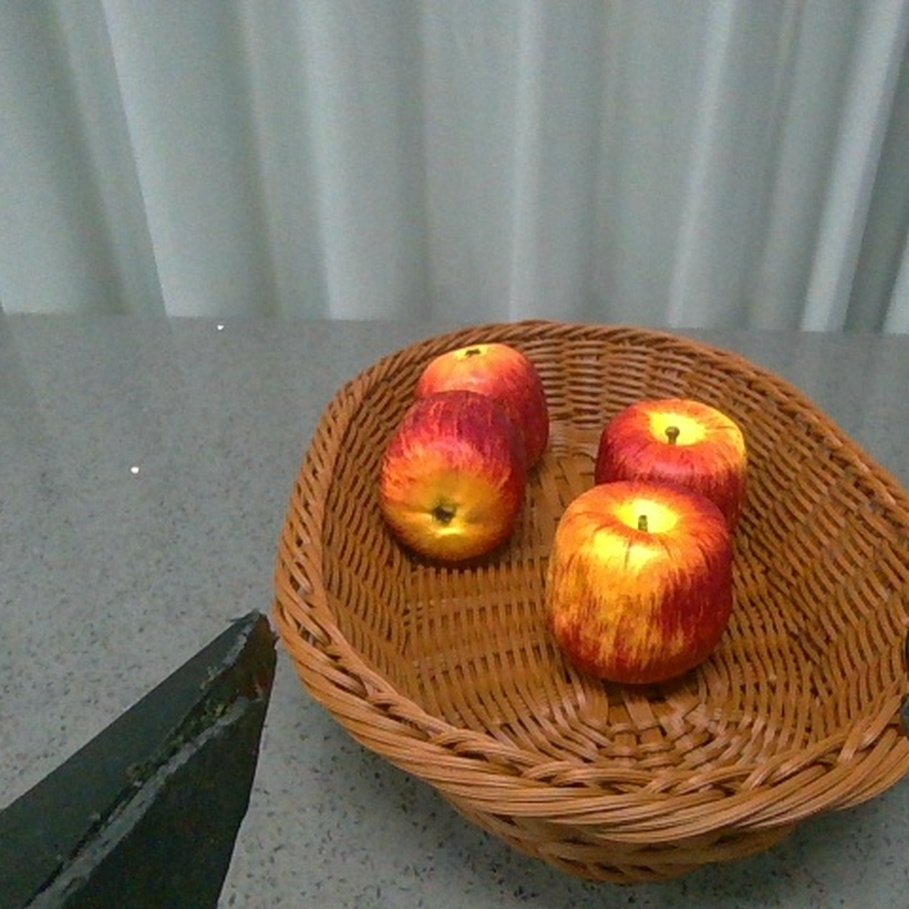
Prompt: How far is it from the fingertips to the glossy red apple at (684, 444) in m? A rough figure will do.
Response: approx. 0.23 m

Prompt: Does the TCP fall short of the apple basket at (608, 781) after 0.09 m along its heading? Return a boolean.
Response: false

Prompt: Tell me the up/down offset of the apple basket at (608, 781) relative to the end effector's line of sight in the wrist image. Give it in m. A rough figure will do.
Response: down: 0.08 m

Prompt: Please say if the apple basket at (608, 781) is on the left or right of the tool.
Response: right

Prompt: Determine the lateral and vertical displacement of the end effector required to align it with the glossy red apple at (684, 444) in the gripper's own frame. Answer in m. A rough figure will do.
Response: right: 0.07 m and down: 0.08 m

